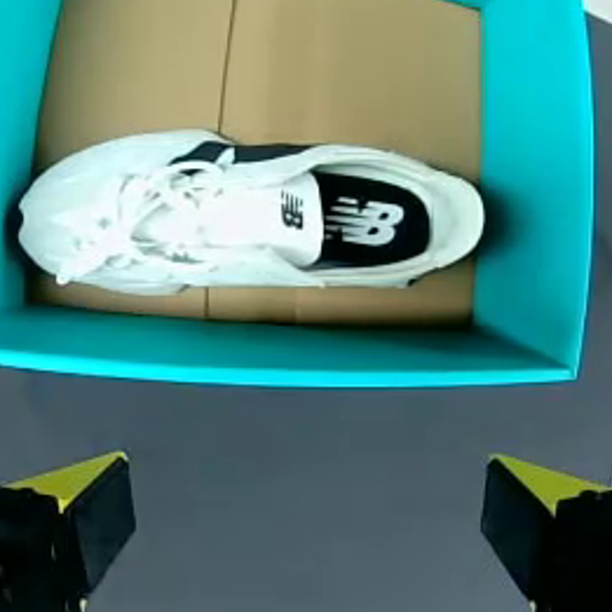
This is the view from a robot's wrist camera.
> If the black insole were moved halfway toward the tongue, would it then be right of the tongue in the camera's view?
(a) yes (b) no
(a)
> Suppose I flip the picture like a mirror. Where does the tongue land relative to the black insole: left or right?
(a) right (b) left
(a)
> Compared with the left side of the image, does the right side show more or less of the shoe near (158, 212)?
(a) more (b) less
(b)
